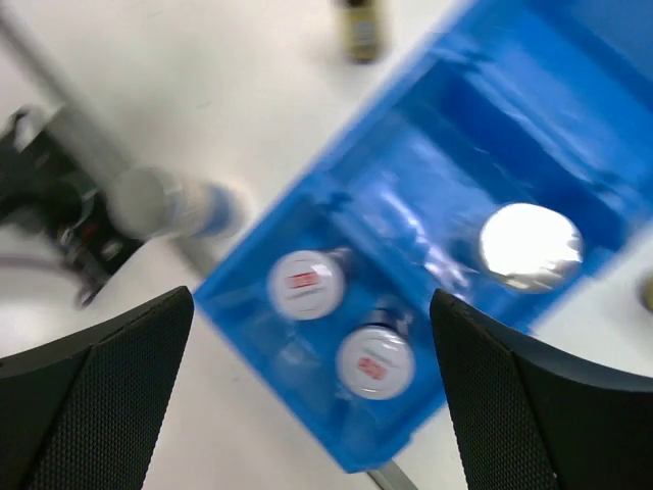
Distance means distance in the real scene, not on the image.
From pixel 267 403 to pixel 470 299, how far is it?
253mm

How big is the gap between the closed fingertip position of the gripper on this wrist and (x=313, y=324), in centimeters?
30.1

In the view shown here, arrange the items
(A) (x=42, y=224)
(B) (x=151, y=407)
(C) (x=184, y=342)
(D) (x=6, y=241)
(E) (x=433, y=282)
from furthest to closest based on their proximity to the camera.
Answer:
(D) (x=6, y=241) → (A) (x=42, y=224) → (E) (x=433, y=282) → (C) (x=184, y=342) → (B) (x=151, y=407)

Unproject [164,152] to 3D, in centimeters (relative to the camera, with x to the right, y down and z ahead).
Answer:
(-19.4, -11.8, 47.6)

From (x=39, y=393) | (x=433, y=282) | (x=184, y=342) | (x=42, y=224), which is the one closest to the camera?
(x=39, y=393)

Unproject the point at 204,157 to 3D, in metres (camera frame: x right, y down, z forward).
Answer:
(-0.143, -0.109, 0.466)

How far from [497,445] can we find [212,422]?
1.466 feet

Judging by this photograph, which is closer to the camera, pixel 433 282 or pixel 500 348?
pixel 500 348

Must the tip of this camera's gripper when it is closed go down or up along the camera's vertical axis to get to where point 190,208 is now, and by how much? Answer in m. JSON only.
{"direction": "up", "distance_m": 0.052}

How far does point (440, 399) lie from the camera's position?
0.370 meters

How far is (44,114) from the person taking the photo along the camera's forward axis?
1.642ft

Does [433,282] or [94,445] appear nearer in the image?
[94,445]

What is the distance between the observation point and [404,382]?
332 mm

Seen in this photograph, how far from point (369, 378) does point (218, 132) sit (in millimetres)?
319

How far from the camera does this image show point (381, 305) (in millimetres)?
430

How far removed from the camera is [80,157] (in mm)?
490

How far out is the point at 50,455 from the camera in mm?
75

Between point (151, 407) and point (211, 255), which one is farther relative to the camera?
point (211, 255)

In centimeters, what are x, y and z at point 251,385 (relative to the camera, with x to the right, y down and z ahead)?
(-8.6, 15.4, 45.8)

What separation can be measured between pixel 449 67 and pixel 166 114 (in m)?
0.329

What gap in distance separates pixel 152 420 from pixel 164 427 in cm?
42.6

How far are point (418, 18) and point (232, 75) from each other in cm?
21.4

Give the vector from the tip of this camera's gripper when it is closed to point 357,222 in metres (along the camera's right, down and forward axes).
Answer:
(0.031, -0.040, 0.173)

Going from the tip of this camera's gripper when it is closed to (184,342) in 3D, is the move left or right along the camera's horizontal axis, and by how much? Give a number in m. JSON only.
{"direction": "left", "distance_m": 0.045}

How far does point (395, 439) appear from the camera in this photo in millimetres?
377

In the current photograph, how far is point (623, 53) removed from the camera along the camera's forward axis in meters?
0.372

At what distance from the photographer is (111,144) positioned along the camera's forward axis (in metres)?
0.497
